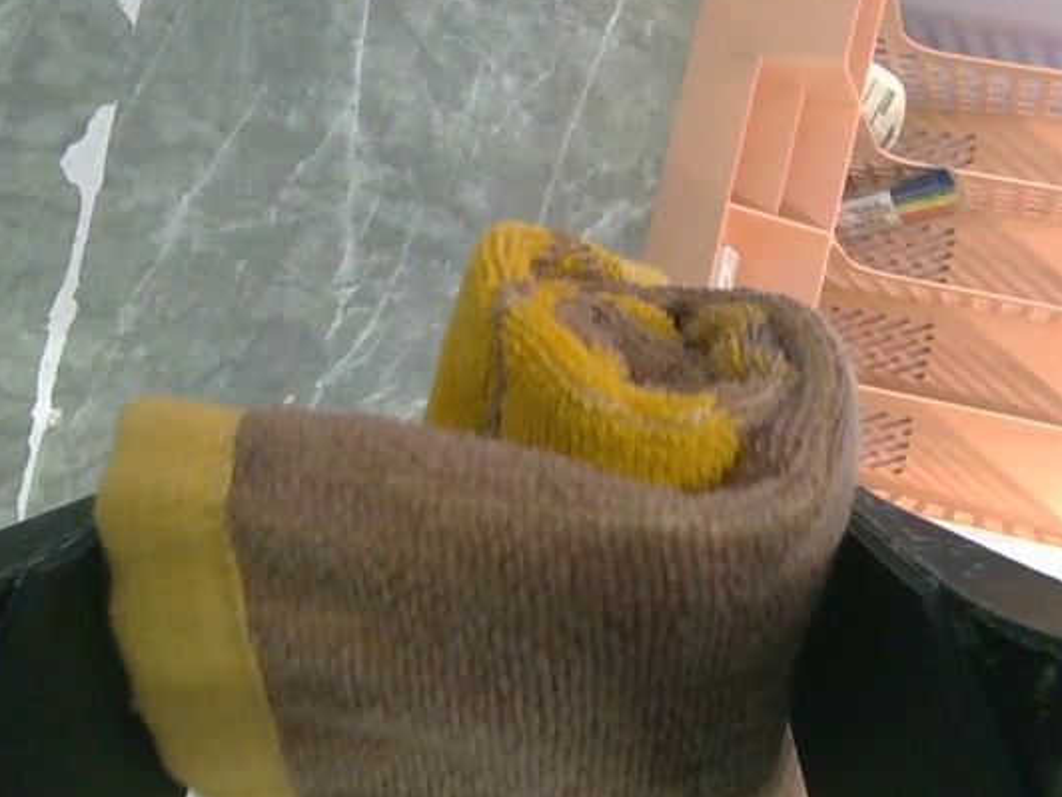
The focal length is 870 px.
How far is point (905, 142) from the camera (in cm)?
69.5
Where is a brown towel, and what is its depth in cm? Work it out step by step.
Pixel: (454, 624)
Edge pixels: (100, 522), (845, 522)
Apparent size = 845 - 100 = 745 px
Physical size: about 7.8 cm
Distance from the camera = focal length * physical size / apparent size = 870 * 7.8 / 745 = 9.1 cm
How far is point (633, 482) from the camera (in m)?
0.09
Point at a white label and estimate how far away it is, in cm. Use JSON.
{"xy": [865, 214], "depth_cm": 63.7}
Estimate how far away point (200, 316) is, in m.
0.23
